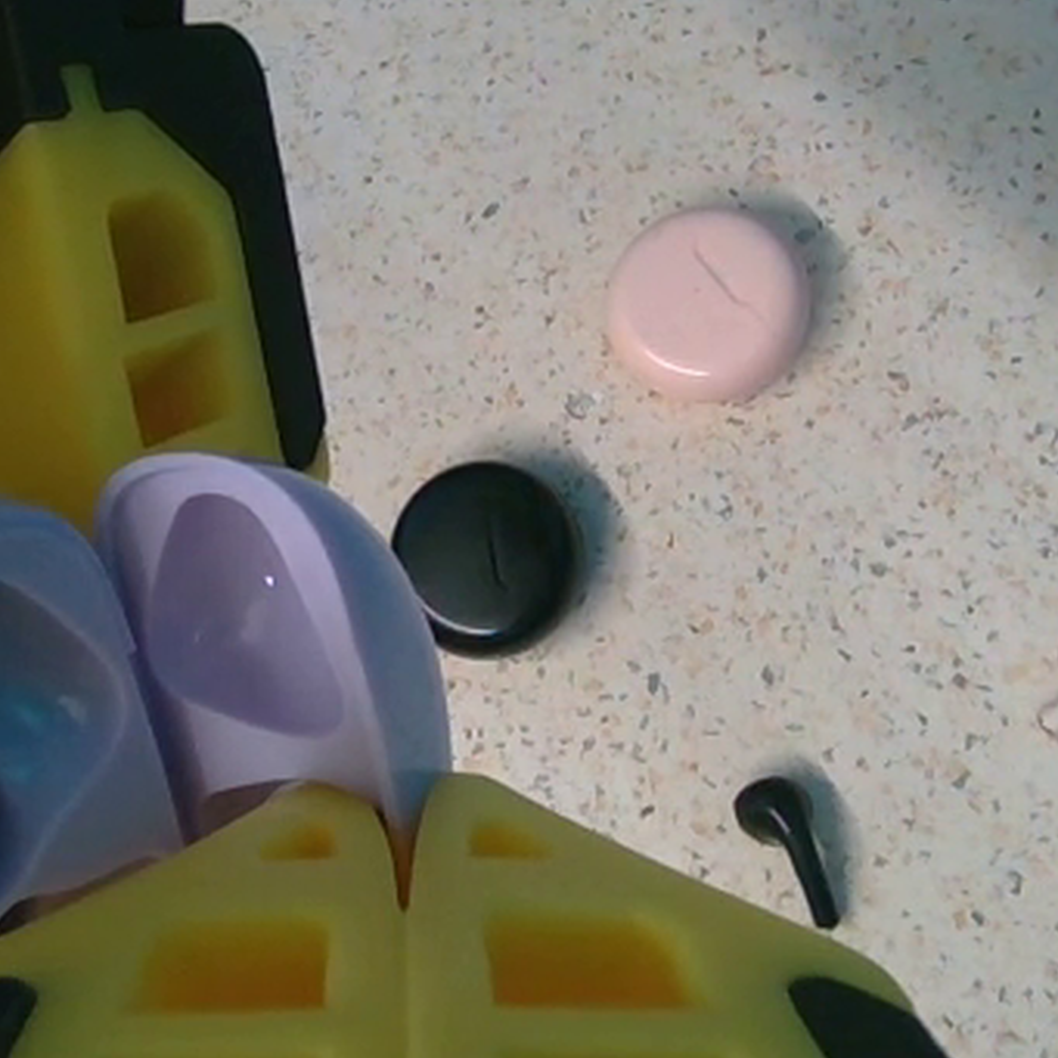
Q: If you subtract the horizontal image position of the lid from that of the black earbud @ (x=798, y=842), measured from the left edge, is the result positive?
A: yes
Q: Which side of the lid, left or right in the camera view, faces away from the black earbud @ (x=798, y=842)?
A: left
Q: If a point cloud filter discards everything beyond a cutoff distance, which of the black earbud @ (x=798, y=842) or the lid could survive while the other is cut?
A: the lid
